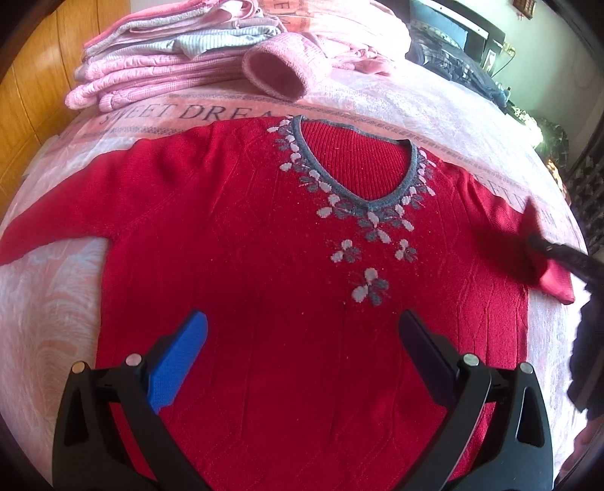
Operator: Could you work out the distance between the spot at (387,201) and the spot at (423,196)? Use centimetres.
Robot: 5.2cm
Operator: In three-dimensional space, how far apart are the spot at (358,54) and the spot at (325,261)? Use centimetres.
Robot: 67.3cm
Operator: Figure out whether the spot at (466,331) or the spot at (387,201) is nearer the camera.
Robot: the spot at (466,331)
Operator: Please determine how far apart the spot at (466,331) and the spot at (254,71) are. Use centimetres.
Robot: 42.7cm
Operator: 10cm: is the spot at (254,71) farther than that from the camera?
Robot: yep
Operator: How much distance separates the camera from the spot at (196,377)? Use centimetres.
Robot: 12.3cm
Operator: The spot at (325,261) vs the spot at (358,54): is the first one farther from the camera?
Robot: nope
Operator: What's the distance to the spot at (423,196) from the camera position? Use centimetres.
Robot: 22.5cm
